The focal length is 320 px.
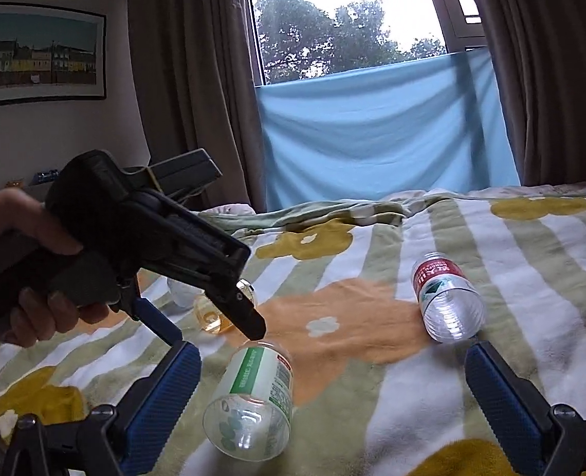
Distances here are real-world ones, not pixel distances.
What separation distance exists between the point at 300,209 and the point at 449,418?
0.772 meters

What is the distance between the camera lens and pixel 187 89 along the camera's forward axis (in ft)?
4.218

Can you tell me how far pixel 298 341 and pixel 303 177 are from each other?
1.040 m

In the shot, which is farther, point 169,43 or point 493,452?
point 169,43

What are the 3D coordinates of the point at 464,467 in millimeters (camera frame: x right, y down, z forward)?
(99, 138, 132)

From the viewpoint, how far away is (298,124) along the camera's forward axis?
1.273m

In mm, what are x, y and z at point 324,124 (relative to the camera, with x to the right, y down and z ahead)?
(121, -467, 1238)

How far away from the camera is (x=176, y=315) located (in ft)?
1.600

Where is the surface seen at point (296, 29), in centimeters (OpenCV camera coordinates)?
(-1.4, -95.1, 121.1)

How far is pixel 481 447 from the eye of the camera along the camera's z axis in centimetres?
13.9

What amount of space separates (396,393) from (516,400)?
0.567 ft

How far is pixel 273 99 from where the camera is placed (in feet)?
4.214

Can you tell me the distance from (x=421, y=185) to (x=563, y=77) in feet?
2.473

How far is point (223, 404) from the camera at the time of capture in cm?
17.7

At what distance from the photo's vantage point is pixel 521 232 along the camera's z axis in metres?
0.429

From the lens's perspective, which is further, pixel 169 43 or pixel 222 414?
pixel 169 43

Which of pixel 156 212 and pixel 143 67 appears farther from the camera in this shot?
pixel 143 67

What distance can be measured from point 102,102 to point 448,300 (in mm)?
1646

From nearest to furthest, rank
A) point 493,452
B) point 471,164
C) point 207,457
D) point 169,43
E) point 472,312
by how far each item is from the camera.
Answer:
point 493,452 < point 207,457 < point 472,312 < point 471,164 < point 169,43

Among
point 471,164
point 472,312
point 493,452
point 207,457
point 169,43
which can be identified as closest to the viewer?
point 493,452

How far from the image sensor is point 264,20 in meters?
1.240

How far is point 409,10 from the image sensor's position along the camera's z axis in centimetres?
103.1

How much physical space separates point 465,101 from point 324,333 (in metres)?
1.140
